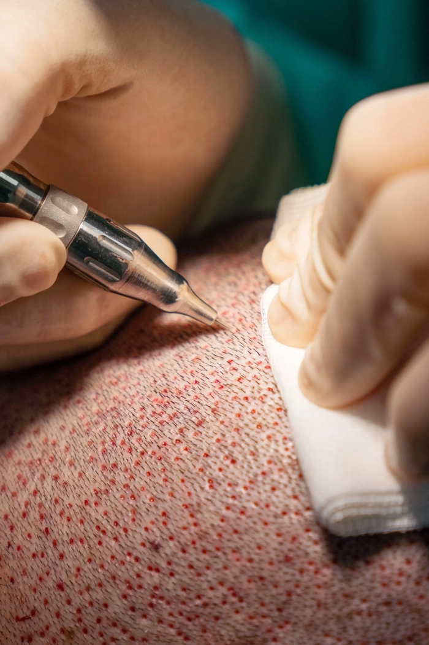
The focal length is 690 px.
Operator: how wide the ridged metal grip at [61, 214] is? No need to be exact.
Robot: It's about 15 mm across.
